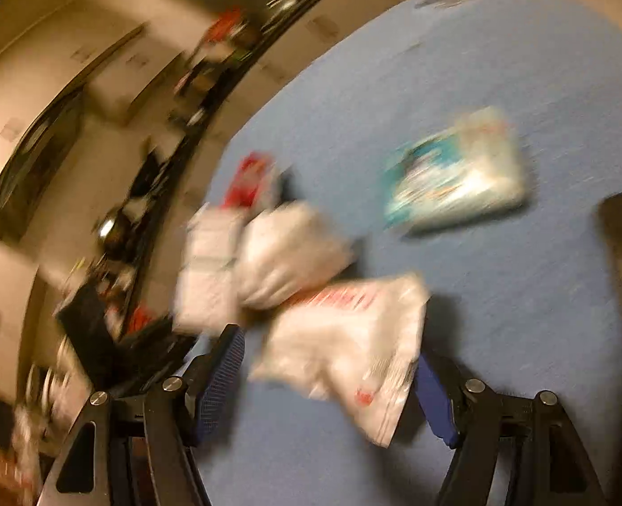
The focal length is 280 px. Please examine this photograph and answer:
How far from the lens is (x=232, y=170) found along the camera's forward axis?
487 millimetres

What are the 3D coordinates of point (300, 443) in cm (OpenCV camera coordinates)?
(-0.7, 11.9, 14.2)

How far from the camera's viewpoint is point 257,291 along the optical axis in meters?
0.15

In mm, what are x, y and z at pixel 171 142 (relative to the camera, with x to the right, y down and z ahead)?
(-1010, -793, 1685)

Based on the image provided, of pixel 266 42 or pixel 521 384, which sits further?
pixel 266 42

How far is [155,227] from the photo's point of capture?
1.02 m

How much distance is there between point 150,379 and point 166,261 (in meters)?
0.98

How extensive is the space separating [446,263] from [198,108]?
1852 millimetres

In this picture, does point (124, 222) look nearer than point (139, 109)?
Yes

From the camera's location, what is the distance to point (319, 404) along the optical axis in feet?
0.48

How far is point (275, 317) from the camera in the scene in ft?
0.54

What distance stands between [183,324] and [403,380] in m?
0.12

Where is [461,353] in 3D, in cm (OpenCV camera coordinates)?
(6.5, 4.4, 10.1)

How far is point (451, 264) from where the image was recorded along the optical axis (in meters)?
0.12

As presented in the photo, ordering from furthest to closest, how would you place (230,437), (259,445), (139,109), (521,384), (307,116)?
(139,109), (307,116), (230,437), (259,445), (521,384)

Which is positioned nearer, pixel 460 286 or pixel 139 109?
pixel 460 286

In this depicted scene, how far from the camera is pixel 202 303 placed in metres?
0.15

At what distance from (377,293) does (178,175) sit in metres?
1.27

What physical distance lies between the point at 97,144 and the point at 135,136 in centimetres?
29.1

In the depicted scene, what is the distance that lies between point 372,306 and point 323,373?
0.04 m

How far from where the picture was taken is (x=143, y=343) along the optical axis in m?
0.23

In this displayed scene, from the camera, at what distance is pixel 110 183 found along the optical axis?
132.3cm

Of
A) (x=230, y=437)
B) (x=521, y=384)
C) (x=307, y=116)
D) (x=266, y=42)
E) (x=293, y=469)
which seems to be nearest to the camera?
(x=521, y=384)
